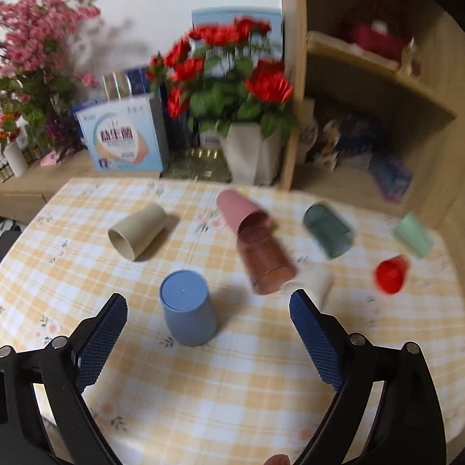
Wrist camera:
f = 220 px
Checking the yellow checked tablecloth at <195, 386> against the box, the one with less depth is the yellow checked tablecloth.
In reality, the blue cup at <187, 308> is 5.5 centimeters wide.
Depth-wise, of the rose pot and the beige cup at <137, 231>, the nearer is the beige cup.
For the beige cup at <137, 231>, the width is 6.4 centimeters.
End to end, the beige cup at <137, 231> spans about 11.9 centimeters.
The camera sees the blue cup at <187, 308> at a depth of 21.5 centimeters.
